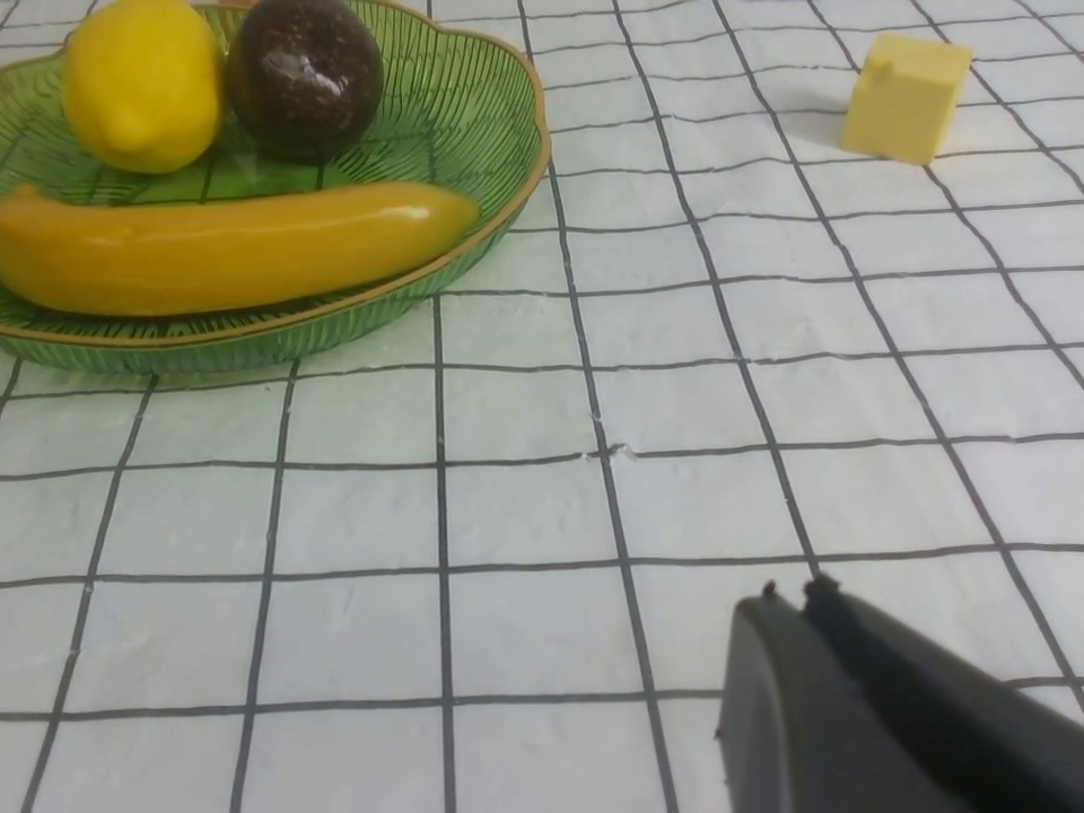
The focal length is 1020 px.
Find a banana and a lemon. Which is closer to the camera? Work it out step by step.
Banana: at (176, 258), depth ≈ 33.7 cm
Lemon: at (141, 54), depth ≈ 38.0 cm
Depths: 33.7 < 38.0
Closer to the camera: banana
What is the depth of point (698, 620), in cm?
25.9
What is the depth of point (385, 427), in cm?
32.0
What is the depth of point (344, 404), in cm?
32.8
